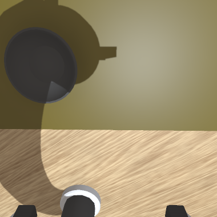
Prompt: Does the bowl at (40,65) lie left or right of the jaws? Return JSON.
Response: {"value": "left"}

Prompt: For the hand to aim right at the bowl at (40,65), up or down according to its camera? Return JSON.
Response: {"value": "up"}

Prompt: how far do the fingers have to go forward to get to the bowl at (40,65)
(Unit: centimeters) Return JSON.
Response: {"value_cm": 28.9}

